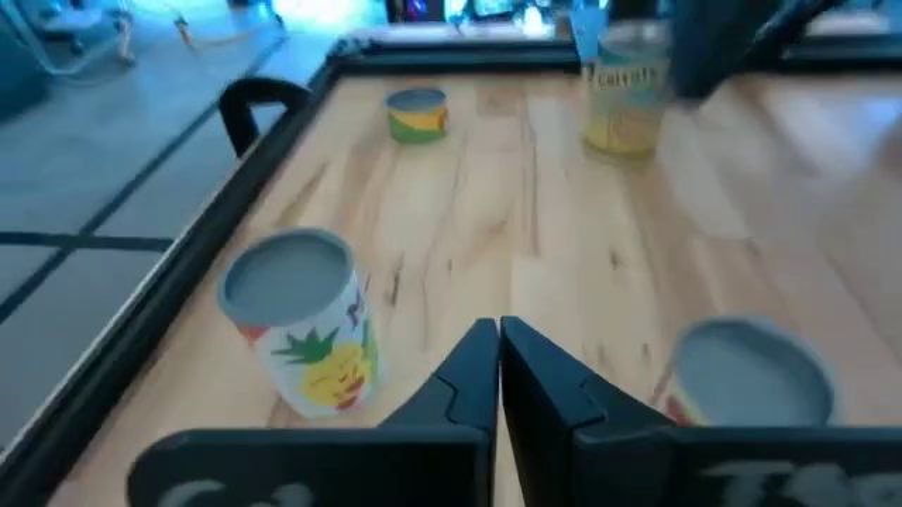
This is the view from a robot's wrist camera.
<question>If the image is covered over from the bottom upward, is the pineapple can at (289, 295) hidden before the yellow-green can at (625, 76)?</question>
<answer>Yes.</answer>
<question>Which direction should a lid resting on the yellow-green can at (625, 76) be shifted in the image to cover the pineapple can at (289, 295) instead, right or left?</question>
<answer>Left.</answer>
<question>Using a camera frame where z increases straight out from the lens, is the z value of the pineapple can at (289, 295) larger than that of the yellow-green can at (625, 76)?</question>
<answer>No.</answer>
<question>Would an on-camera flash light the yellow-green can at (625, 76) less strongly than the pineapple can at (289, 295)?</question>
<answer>Yes.</answer>
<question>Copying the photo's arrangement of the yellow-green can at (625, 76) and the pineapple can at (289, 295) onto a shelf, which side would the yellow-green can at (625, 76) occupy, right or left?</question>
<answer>Right.</answer>
